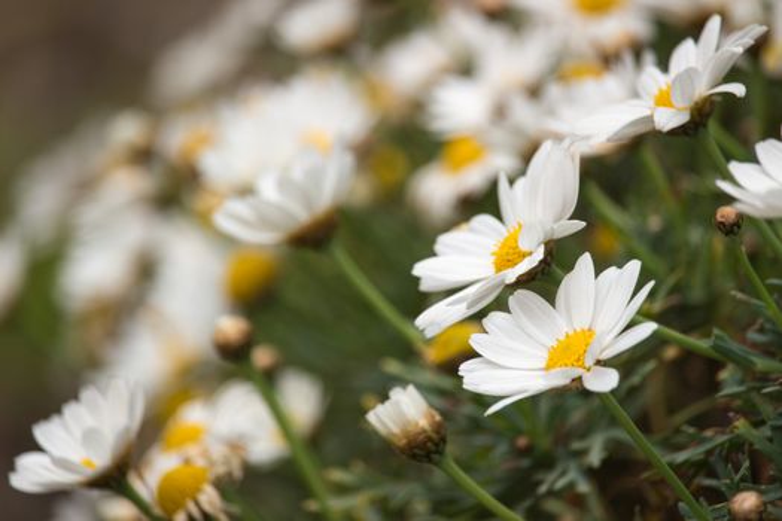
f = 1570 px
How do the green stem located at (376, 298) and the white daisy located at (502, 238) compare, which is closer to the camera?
The white daisy
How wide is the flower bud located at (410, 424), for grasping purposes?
Roughly 1 centimetre
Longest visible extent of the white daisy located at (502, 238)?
Roughly 4 centimetres
